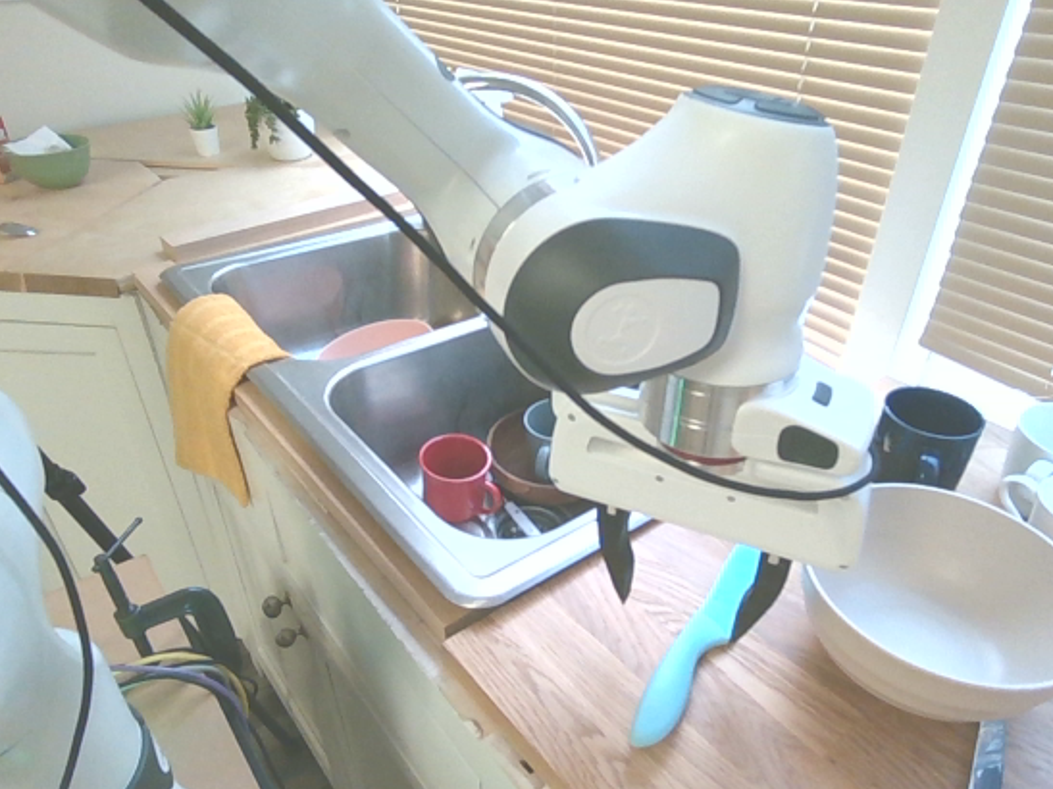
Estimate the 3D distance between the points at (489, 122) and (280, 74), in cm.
11.4
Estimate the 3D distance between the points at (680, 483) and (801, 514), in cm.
7.2
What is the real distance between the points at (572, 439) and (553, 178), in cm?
18.0
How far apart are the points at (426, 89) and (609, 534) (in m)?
0.303
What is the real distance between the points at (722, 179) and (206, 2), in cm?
20.7
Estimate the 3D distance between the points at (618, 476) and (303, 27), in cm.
30.1
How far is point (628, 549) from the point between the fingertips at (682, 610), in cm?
6.8
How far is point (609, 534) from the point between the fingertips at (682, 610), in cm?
8.4
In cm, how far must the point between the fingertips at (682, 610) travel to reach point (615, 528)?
8.6
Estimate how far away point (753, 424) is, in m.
0.395
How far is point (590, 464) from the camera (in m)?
0.492
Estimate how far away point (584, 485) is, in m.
0.504
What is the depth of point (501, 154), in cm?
39.3
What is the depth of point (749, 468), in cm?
43.4
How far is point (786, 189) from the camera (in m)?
0.331
